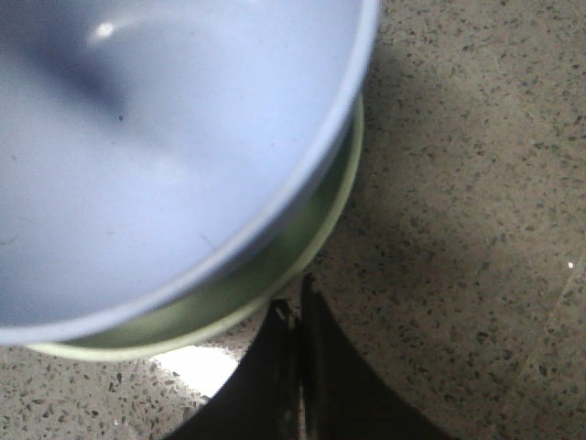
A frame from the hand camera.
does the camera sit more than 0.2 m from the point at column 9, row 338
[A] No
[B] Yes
[A]
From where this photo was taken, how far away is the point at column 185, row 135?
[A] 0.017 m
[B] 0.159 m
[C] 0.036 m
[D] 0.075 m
[B]
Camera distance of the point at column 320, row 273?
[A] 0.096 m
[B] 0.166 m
[B]
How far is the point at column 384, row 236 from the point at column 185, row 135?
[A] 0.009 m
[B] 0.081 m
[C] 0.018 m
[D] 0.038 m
[B]
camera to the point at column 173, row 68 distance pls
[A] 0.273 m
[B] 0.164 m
[B]
